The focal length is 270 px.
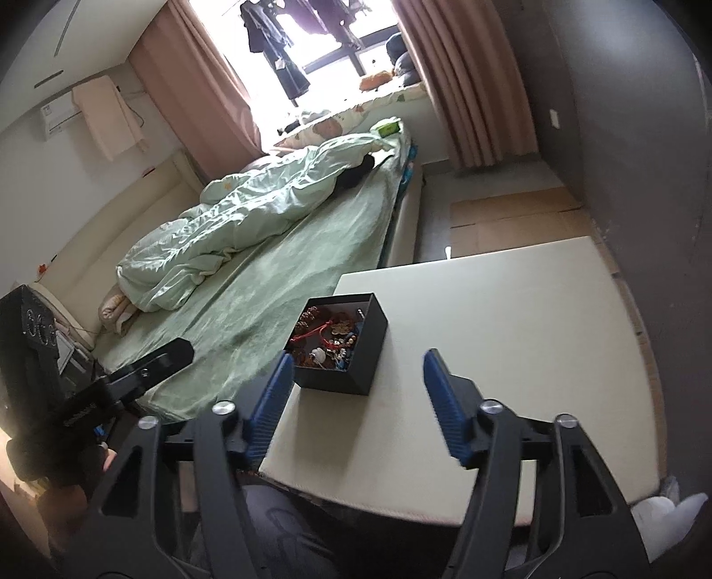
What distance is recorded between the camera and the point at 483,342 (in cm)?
28.8

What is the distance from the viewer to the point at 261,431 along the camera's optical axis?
0.077 meters

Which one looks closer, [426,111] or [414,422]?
[414,422]

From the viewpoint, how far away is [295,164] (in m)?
1.251

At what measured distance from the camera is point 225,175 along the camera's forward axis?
2.052 m

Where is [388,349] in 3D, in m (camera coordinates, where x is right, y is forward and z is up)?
(0.041, 0.343, -0.081)

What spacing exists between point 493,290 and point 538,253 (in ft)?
0.328

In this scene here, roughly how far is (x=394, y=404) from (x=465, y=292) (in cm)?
17.7

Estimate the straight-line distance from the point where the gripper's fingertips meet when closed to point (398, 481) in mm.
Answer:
175

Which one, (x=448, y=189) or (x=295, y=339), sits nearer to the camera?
(x=295, y=339)

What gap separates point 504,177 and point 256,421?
1709 millimetres

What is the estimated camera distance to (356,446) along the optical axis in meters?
0.258

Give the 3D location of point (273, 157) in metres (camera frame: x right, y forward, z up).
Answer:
(-0.590, 1.727, 0.905)

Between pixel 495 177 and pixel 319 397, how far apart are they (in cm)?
158.9

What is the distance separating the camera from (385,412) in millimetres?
277

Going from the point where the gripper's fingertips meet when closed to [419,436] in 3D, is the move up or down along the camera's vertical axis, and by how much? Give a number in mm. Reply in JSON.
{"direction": "down", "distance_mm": 115}

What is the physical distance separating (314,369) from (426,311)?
169 millimetres

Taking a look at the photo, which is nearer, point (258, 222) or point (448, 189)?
point (258, 222)

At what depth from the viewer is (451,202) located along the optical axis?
4.565 ft

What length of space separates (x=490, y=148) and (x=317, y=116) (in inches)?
52.45

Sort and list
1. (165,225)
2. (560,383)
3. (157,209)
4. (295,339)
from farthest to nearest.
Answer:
(157,209) > (165,225) > (295,339) > (560,383)

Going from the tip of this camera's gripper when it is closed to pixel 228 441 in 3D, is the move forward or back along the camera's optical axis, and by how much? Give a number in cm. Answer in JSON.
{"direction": "back", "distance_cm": 6.4}

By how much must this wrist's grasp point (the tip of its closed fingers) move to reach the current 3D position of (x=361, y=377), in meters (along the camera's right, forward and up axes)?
(0.004, 0.165, -0.065)

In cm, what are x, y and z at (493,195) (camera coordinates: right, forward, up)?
(72.9, 127.4, 47.9)

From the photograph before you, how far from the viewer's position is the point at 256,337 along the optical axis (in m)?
0.477

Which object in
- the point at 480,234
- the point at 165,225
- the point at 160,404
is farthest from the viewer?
the point at 165,225

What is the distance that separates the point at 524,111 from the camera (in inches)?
44.38
